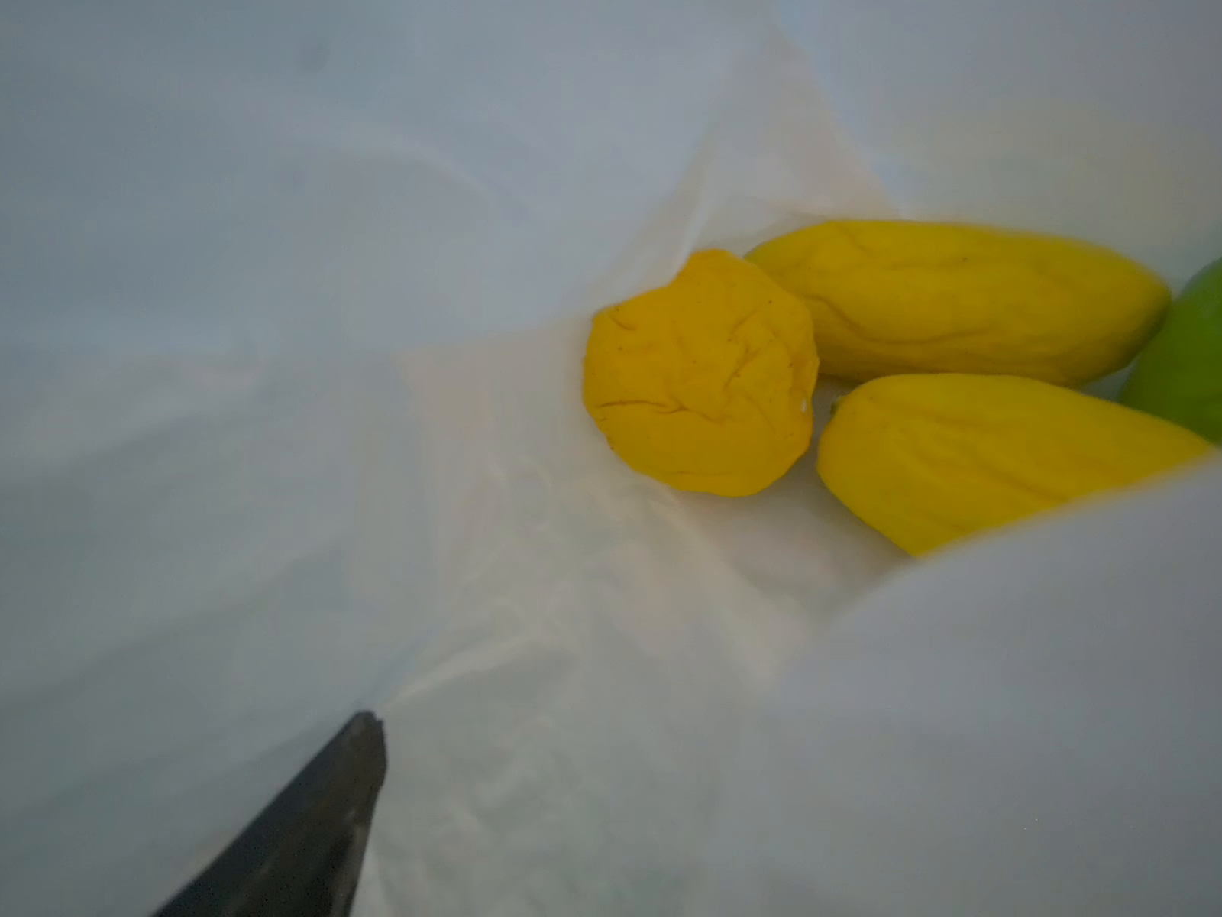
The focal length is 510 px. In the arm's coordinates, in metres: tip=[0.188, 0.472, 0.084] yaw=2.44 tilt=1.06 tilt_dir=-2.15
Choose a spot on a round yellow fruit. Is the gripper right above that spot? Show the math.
Round yellow fruit: at (699, 372)
Where the gripper would land: (626, 762)
Gap right in the picture ≈ 0.035 m
Gap up in the picture ≈ 0.091 m
Picture right, in the arm's axes = (cos(yaw), sin(yaw)) = (cos(2.44), sin(2.44)) = (-0.764, 0.645)
Picture up, in the arm's axes = (-sin(yaw), cos(yaw)) = (-0.645, -0.764)
Move = gap right × picture right + gap up × picture up = 0.035 × (-0.764, 0.645) + 0.091 × (-0.645, -0.764) = (-0.085, -0.047) m
Goal = tip + move = (0.188, 0.472) + (-0.085, -0.047) = (0.103, 0.425) m
Distance to move = √((-0.085)² + (-0.047)²) = 0.097 m
Lined up (within 0.02 m)? 0.097 ≥ 0.02, so no
